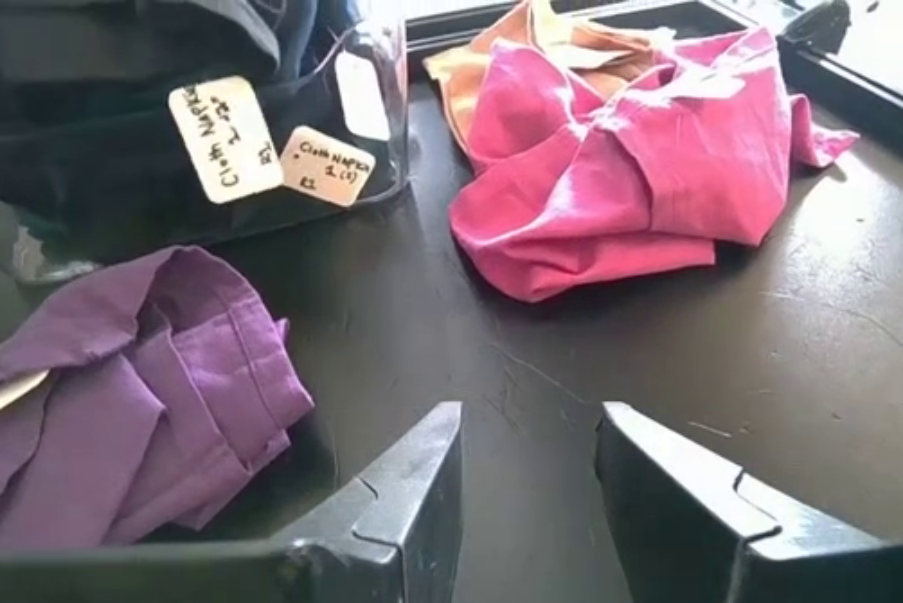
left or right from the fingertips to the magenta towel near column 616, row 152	right
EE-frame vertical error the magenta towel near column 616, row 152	35 millimeters up
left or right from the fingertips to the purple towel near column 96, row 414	left
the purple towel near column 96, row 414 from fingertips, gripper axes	146 millimeters left, 45 millimeters down, 82 millimeters forward
